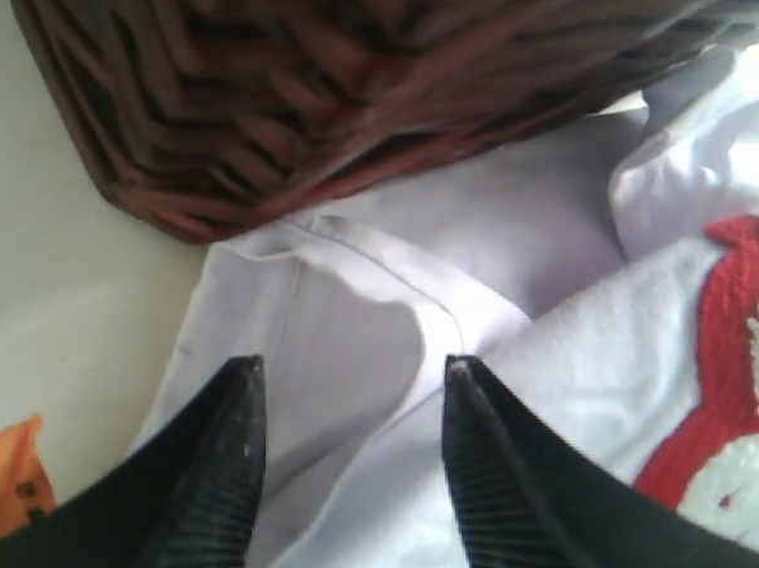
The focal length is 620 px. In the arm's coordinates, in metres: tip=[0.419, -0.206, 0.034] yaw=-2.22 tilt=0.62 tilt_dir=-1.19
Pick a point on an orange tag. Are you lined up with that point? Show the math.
Orange tag: pixel (9, 484)
Where the gripper would land, going straight down: (303, 387)
Offset right in the image ≈ -0.059 m
Offset up in the image ≈ -0.011 m
Image right, in the arm's axes = (cos(yaw), sin(yaw)) = (cos(-2.22), sin(-2.22)) = (-0.605, -0.797)
Image up, in the arm's axes = (-sin(yaw), cos(yaw)) = (0.797, -0.605)
Move = offset right * image right + offset up * image up = -0.059 * (-0.605, -0.797) + (-0.011) * (0.797, -0.605) = (0.027, 0.054) m
Goal = tip + move = (0.419, -0.206) + (0.027, 0.054) = (0.446, -0.152) m
Length of the move = sqrt(0.027^2 + 0.054^2) = 0.060 m
Lined up (within 0.02 m)? 0.060 >= 0.02, so no
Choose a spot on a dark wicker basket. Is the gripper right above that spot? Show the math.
Dark wicker basket: pixel (234, 92)
Where the gripper would land, going straight down: (303, 387)
Offset right in the image ≈ -0.032 m
Offset up in the image ≈ 0.044 m
Image right, in the arm's axes = (cos(yaw), sin(yaw)) = (cos(-2.22), sin(-2.22)) = (-0.605, -0.797)
Image up, in the arm's axes = (-sin(yaw), cos(yaw)) = (0.797, -0.605)
Move = offset right * image right + offset up * image up = -0.032 * (-0.605, -0.797) + 0.044 * (0.797, -0.605) = (0.054, -0.001) m
Goal = tip + move = (0.419, -0.206) + (0.054, -0.001) = (0.473, -0.207) m
Length of the move = sqrt(0.054^2 + (-0.001)^2) = 0.054 m
Lined up (within 0.02 m)? 0.054 >= 0.02, so no
